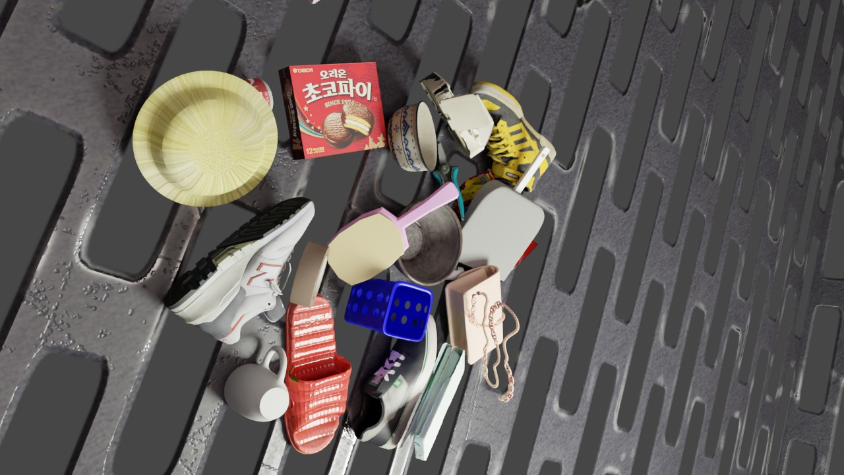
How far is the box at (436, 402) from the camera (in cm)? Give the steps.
Opposite edges: (461, 348), (416, 458)
True span parallel to the image plane ≈ 20.0 cm
Span in pixels = √((461 − 416)² + (458 − 348)²) = 119 px
Focal length ≈ 610 px
Depth = focal length × true span / span in pixels = 610 × 20.0 / 119 = 102.5 cm
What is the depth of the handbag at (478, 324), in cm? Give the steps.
Opposite edges: (461, 273), (511, 398)
True span parallel to the image plane ≈ 24.0 cm
Span in pixels = √((511 − 461)² + (398 − 273)²) = 135 px
Depth = focal length × true span / span in pixels = 610 × 24.0 / 135 = 108.4 cm
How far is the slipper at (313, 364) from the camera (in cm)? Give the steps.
Opposite edges: (319, 294), (314, 453)
True span parallel to the image plane ≈ 24.3 cm
Span in pixels = √((319 − 314)² + (453 − 294)²) = 159 px
Depth = focal length × true span / span in pixels = 610 × 24.3 / 159 = 93.2 cm
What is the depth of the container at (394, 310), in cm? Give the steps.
Opposite edges: (349, 296), (429, 318)
True span parallel to the image plane ≈ 13.3 cm
Span in pixels = √((429 − 349)² + (318 − 296)²) = 83 px
Depth = focal length × true span / span in pixels = 610 × 13.3 / 83 = 97.7 cm
